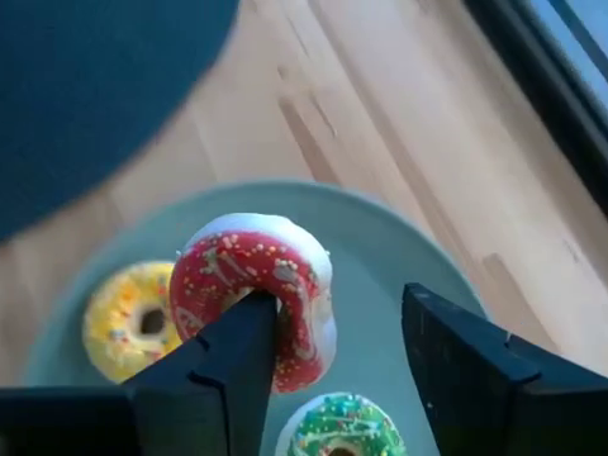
If the green donut seen at (335, 430) and the yellow donut seen at (133, 322) exchange spots in this image, where does the green donut seen at (335, 430) sit relative to the yellow donut seen at (133, 322), right or left? Left
Along the camera's left-right direction, which way would the green donut seen at (335, 430) have to move to get closer to the yellow donut seen at (133, 322): left or right? Left
Suppose the image is rotated 180 degrees. Which of the yellow donut seen at (133, 322) or the green donut seen at (335, 430) would end up nearer the top edge? The green donut
